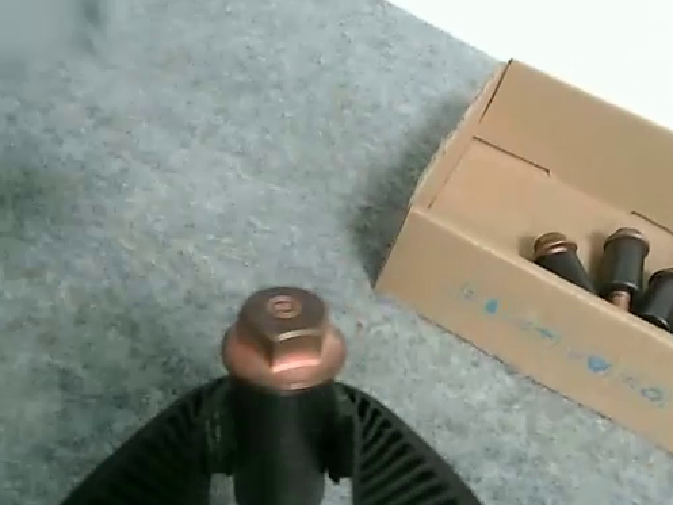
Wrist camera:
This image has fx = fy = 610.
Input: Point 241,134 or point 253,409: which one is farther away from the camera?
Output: point 241,134
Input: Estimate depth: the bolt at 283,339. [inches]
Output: 3.9 inches
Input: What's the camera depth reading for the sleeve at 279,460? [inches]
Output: 4.3 inches
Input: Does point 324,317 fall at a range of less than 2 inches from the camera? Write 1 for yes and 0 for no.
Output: 0
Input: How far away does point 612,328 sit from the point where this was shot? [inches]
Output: 8.7 inches
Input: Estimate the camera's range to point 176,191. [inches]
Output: 11.0 inches
